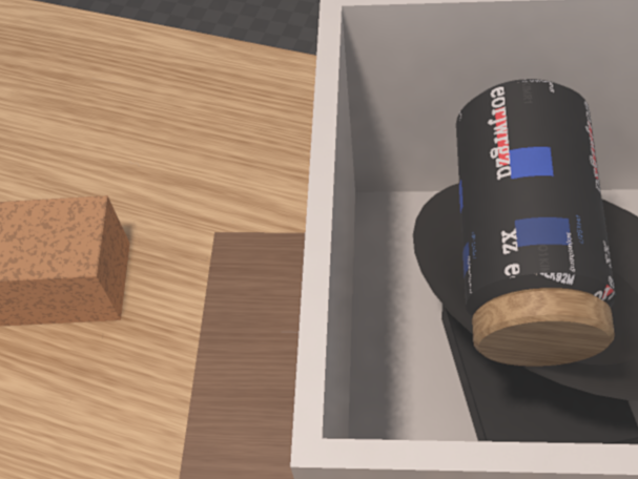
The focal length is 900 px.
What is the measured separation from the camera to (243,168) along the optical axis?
63.8 centimetres

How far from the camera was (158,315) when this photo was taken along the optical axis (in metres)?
0.578

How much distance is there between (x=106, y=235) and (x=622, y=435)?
31.9cm

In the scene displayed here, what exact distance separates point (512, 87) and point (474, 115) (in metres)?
0.022

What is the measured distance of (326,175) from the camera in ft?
1.362

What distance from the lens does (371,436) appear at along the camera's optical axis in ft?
1.706

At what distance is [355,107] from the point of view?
0.542 m

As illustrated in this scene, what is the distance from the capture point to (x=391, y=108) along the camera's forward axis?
542 mm

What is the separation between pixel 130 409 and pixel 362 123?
0.732 feet

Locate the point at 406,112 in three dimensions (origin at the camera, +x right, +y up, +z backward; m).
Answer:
(0.052, 0.076, -0.544)

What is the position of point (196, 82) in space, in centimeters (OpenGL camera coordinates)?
(-9.4, 12.0, -68.7)

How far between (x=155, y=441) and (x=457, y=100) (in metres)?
0.269

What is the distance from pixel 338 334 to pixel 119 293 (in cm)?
19.0

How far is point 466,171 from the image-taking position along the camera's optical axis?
17.14 inches

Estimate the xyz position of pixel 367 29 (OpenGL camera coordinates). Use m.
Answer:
(0.026, 0.113, -0.489)

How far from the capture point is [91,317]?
574mm

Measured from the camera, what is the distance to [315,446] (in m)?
0.345
